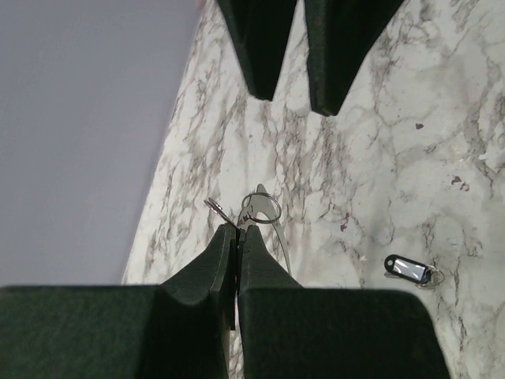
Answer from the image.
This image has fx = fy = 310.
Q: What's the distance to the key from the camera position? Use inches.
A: 13.1
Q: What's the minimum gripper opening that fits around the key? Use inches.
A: 0.8
